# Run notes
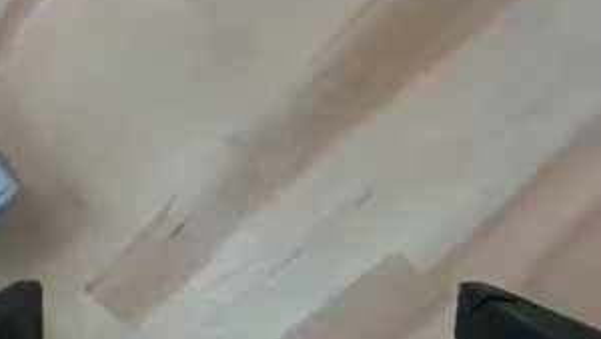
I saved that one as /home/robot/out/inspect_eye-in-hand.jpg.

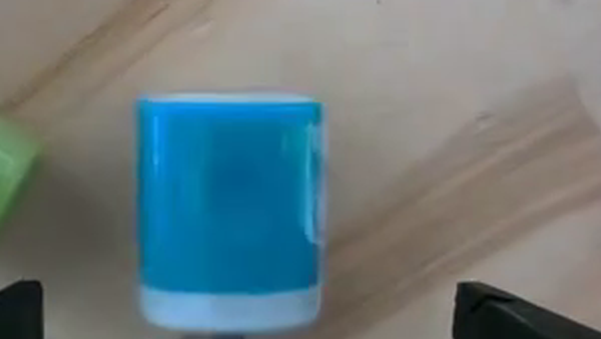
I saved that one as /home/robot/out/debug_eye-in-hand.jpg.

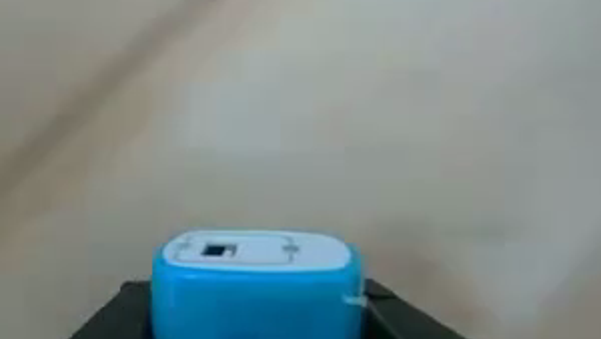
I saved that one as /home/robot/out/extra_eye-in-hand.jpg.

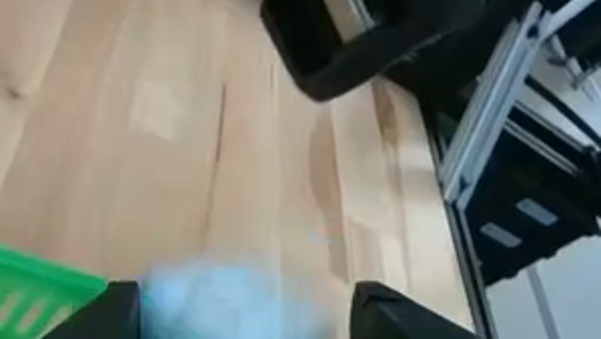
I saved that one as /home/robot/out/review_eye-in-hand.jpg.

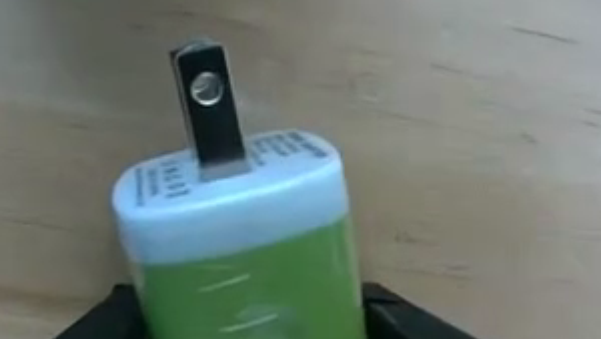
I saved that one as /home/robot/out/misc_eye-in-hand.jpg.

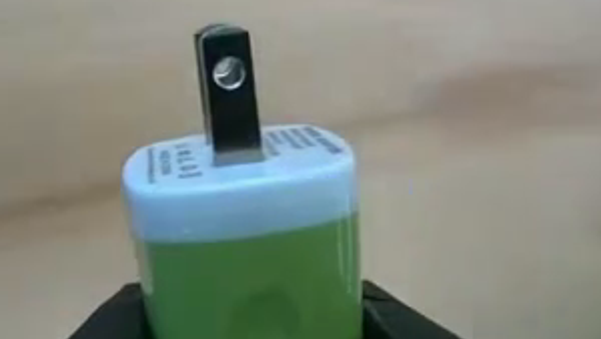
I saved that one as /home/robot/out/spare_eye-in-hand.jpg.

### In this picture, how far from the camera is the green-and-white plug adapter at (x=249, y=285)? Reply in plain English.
I'd say 7.6 centimetres.

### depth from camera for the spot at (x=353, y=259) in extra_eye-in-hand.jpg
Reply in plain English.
It's 8.7 centimetres away.

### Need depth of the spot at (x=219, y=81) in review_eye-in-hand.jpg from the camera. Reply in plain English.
It's about 36.7 centimetres away.

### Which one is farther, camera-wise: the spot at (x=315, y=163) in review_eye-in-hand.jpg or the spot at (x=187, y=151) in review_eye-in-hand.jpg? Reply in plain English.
That would be the spot at (x=315, y=163) in review_eye-in-hand.jpg.

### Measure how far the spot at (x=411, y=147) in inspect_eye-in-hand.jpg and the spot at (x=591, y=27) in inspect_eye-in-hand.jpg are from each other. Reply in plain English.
Around 3.8 centimetres.

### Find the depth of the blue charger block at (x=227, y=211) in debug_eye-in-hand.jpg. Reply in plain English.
It's about 9.2 centimetres away.

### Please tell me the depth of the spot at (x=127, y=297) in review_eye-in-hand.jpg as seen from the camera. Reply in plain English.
Close to 9.4 centimetres.

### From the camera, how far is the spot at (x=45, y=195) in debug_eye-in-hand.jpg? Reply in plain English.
Roughly 11.2 centimetres.

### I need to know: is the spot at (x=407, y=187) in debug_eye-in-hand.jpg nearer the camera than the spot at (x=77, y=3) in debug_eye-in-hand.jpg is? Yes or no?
No

